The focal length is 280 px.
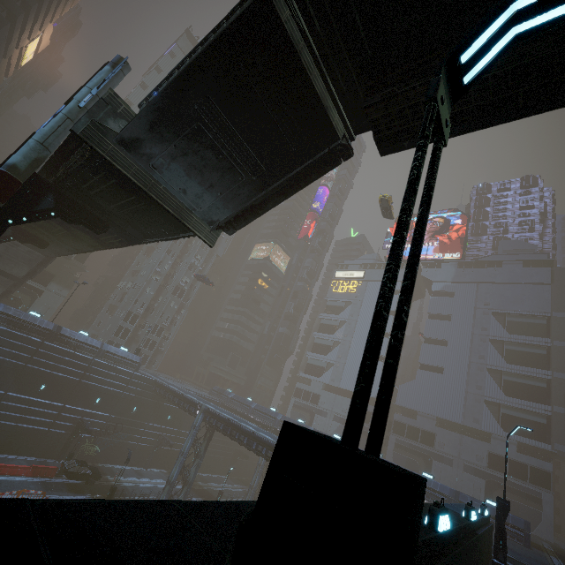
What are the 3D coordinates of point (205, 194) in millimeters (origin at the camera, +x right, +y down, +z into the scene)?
(-2820, -3207, 10312)

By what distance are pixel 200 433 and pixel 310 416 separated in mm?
28812

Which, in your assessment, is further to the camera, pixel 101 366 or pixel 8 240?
pixel 101 366

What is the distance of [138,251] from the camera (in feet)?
221

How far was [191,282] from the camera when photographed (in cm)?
6338

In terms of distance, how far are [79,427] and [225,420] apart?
62.6 feet

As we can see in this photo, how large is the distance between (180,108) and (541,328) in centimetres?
6998

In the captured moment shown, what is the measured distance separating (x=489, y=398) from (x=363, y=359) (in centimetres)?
6602

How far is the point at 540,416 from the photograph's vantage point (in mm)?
47250

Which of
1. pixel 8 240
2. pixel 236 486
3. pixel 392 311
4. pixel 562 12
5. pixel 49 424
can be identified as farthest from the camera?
pixel 392 311

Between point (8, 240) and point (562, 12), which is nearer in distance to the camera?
point (562, 12)

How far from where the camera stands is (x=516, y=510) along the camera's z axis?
43.1 m

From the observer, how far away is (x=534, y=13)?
8.13 ft

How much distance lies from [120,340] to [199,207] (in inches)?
2035

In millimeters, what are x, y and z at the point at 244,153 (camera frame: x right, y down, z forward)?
(-1244, -4288, 9367)

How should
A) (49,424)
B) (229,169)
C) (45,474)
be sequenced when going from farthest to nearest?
(49,424) > (45,474) > (229,169)

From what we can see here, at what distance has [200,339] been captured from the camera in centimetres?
7719

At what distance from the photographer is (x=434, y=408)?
5556 centimetres

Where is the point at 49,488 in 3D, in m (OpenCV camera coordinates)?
(-23.30, 20.65, 28.30)

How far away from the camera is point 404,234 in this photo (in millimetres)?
1756

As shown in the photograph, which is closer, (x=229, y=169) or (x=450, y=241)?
(x=229, y=169)

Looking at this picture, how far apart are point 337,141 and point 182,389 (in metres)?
42.5

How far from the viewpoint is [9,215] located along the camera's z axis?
1166 centimetres
